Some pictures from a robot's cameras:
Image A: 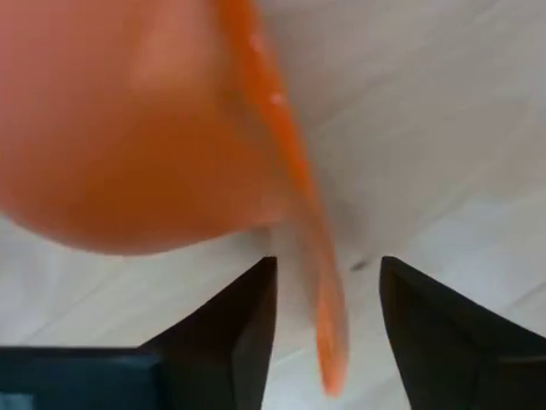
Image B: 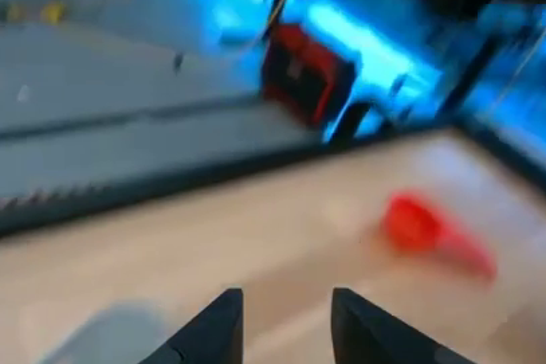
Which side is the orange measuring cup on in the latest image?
right
